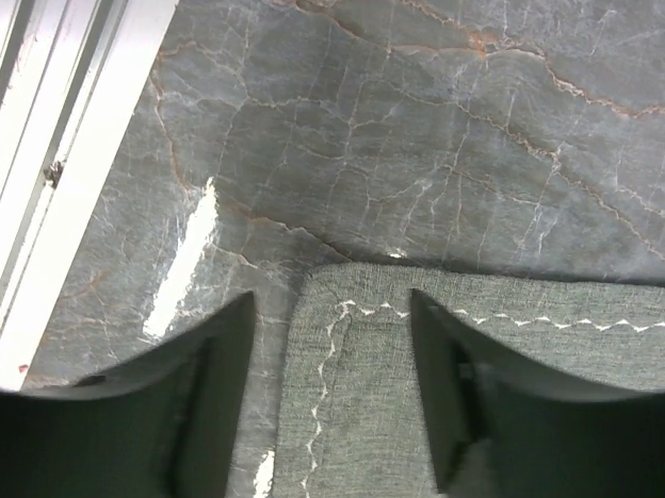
What depth does the camera see point <581, 11> at? Reply in plain English. 15.8 cm from the camera.
How much further from the lens than point <49, 100> is point <590, 216>? Reply in plain English. 3.8 cm farther.
Please determine whether point <120, 336> is closer to the camera than point <221, 92>. (yes/no) No.
Checking: how far is point <4, 246> from my camera right now? Reply in plain English. Estimated at 16.3 cm.
What distance is point <336, 17> from the camera at? Reply in plain English. Approximately 15.0 cm.
I need the actual distance from point <581, 11> to point <49, 100>, not the on-screen one. Reply in plain English. Just about 20.1 cm.
